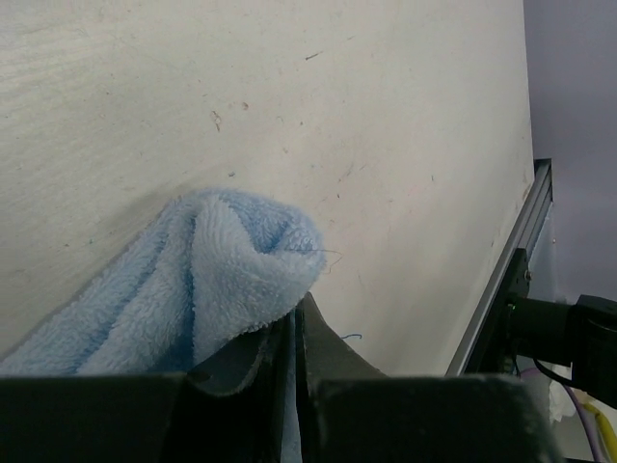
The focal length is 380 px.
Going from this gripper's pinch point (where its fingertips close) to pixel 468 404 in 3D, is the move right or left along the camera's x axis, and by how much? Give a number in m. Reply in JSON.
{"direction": "right", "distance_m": 0.021}

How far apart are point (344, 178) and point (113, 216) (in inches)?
4.52

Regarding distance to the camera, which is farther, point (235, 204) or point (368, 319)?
point (368, 319)

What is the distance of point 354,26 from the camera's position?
19.2cm

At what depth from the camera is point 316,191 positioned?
17.8cm

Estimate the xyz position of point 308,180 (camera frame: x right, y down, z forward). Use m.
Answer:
(-0.003, -0.025, 0.173)

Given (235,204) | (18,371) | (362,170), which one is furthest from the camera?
(362,170)

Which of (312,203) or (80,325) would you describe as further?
(312,203)

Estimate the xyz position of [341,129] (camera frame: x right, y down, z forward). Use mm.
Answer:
(14, -53, 189)

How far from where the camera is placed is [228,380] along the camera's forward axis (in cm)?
6.9

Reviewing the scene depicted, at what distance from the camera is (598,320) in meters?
0.336

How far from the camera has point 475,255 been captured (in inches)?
14.14

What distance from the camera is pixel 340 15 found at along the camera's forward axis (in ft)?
0.601

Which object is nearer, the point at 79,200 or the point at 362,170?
the point at 79,200

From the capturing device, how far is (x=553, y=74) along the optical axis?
19.74 inches

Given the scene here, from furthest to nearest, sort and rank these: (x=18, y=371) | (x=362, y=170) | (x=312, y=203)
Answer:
(x=362, y=170)
(x=312, y=203)
(x=18, y=371)

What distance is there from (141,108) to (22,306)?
2.51 inches

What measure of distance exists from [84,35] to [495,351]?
411 mm

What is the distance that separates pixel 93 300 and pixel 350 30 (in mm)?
169

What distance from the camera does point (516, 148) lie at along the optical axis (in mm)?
442

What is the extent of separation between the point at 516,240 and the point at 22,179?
1.605 ft

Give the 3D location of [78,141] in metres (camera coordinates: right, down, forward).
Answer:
(-0.065, -0.026, 0.102)

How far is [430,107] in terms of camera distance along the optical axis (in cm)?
26.4

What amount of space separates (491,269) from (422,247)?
176 millimetres

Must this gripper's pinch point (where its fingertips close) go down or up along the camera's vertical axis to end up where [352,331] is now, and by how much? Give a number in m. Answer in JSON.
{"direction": "down", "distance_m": 0.029}

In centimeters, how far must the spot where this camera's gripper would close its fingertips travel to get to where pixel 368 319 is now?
8.7

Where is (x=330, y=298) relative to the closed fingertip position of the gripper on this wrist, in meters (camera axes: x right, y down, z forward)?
(0.016, 0.008, 0.043)
